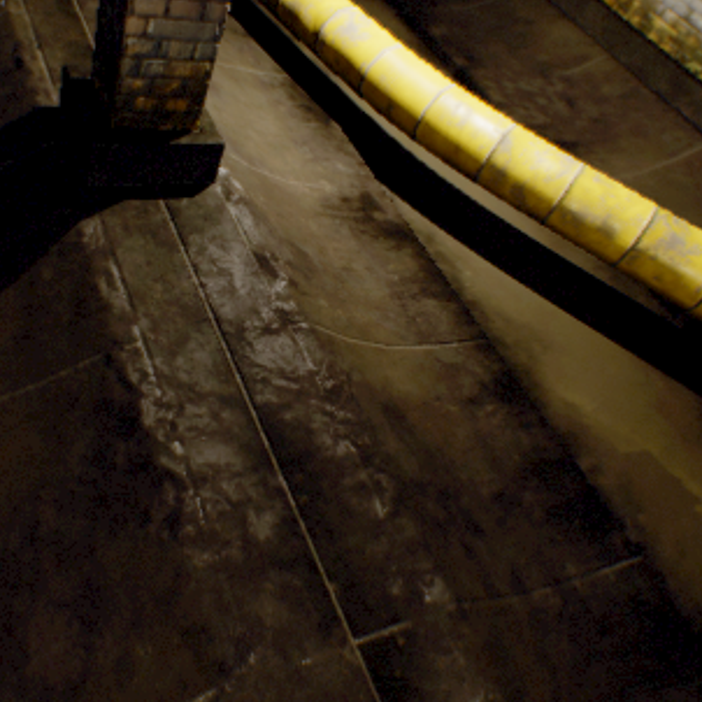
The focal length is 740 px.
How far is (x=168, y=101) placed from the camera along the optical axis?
10.5ft

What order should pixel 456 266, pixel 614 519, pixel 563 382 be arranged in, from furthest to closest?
pixel 456 266
pixel 563 382
pixel 614 519

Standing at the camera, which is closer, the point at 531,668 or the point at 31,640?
the point at 31,640

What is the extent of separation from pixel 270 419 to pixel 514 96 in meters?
4.51

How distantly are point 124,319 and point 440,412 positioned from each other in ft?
5.00

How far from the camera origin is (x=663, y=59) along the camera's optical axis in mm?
6310

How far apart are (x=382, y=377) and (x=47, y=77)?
7.61 feet

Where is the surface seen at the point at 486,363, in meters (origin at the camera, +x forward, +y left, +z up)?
(3.96, -0.68, -0.05)

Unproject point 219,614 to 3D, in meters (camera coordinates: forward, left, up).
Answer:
(2.26, 0.41, -0.78)

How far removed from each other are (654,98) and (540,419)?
379 centimetres

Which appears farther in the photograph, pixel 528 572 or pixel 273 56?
pixel 273 56

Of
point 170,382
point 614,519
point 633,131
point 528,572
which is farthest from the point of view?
point 633,131

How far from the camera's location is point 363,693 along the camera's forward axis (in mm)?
2287

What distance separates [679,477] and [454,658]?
218 cm

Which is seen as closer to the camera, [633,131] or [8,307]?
[8,307]

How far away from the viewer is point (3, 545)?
2.39 metres

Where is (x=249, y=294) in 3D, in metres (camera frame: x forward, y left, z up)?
(3.17, 0.45, 0.25)

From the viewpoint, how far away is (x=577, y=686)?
9.37 ft

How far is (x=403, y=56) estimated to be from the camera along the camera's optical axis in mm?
4650

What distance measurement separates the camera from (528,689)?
261cm

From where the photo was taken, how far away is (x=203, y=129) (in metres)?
3.43

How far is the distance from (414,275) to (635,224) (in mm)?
1283

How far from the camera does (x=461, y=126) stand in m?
4.48
